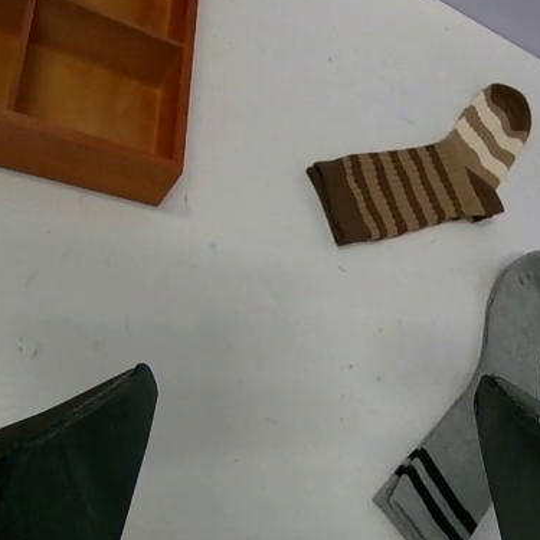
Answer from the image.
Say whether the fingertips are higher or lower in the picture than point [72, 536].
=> higher
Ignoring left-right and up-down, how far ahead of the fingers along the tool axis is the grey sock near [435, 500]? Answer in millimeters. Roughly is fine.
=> 83
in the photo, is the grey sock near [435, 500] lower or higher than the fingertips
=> lower
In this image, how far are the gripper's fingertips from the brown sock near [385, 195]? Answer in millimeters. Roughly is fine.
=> 347
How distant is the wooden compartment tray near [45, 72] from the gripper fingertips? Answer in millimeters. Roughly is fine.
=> 305
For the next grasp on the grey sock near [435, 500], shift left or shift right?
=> right
